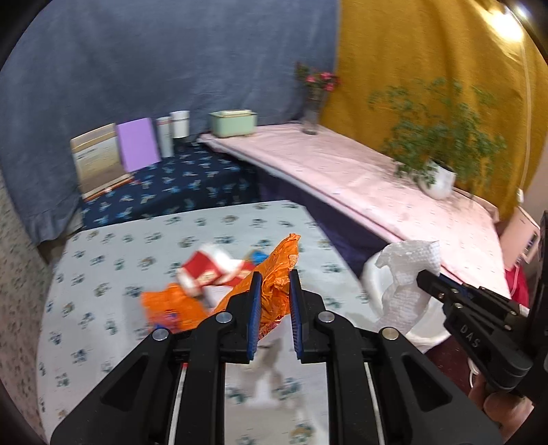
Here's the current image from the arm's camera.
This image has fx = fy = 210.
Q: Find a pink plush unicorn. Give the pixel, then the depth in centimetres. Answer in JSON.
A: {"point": null, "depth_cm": null}
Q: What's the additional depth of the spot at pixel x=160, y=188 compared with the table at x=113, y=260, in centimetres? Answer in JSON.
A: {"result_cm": 29}
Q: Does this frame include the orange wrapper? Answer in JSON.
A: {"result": true}
